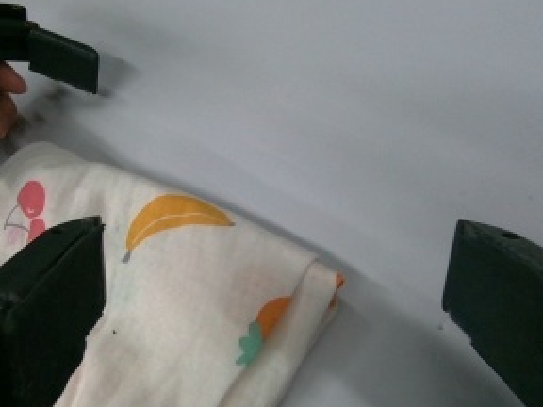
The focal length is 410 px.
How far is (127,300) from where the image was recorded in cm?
14.7

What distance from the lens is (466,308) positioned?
9.0 centimetres

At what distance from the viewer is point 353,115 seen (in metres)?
0.163

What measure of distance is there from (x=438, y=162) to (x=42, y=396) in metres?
0.130

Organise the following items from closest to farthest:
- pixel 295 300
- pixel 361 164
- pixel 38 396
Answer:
pixel 38 396, pixel 295 300, pixel 361 164

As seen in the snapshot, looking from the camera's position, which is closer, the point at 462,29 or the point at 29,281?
the point at 29,281

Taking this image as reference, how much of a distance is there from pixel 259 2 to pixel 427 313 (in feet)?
0.573

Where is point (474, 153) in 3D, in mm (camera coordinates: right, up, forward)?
(65, 16, 140)

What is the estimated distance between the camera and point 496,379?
0.362ft

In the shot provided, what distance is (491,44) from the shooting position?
156 millimetres

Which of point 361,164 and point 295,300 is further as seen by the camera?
point 361,164

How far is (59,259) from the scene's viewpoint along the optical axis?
71 mm

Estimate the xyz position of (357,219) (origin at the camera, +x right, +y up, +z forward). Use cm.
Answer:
(2.9, -0.5, 14.3)

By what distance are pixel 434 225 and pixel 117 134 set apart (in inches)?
6.23

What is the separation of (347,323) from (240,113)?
0.101 m

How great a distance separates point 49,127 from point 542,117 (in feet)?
0.794

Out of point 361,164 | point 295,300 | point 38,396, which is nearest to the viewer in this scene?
point 38,396

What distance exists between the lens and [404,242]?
0.440 feet

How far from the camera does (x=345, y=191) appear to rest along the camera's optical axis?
149mm

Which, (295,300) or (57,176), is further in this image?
(57,176)

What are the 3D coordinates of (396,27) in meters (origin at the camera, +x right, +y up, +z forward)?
(0.052, 0.073, 0.176)

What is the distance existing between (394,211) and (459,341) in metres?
0.043

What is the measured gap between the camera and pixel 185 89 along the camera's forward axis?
205 millimetres
